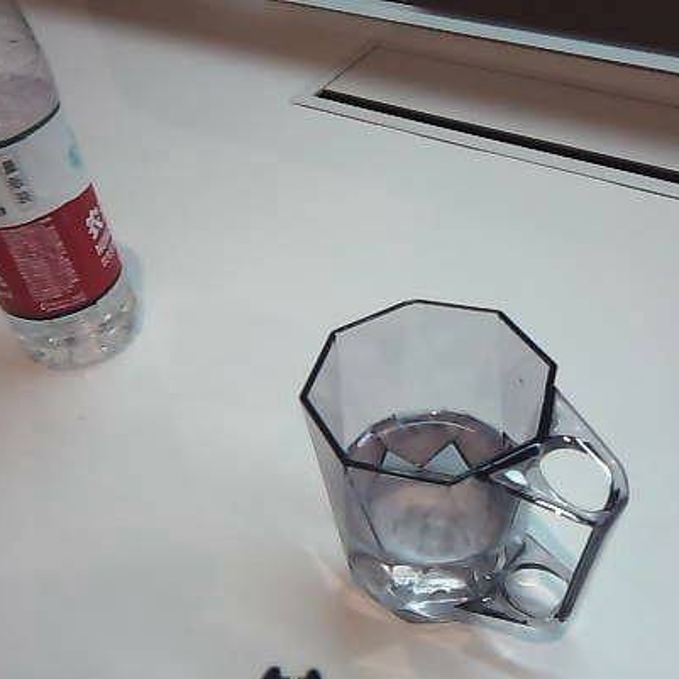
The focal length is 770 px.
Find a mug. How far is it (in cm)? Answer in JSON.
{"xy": [436, 410], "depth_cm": 29.3}
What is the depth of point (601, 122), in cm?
54.2
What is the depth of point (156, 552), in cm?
32.9
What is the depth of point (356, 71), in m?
0.622
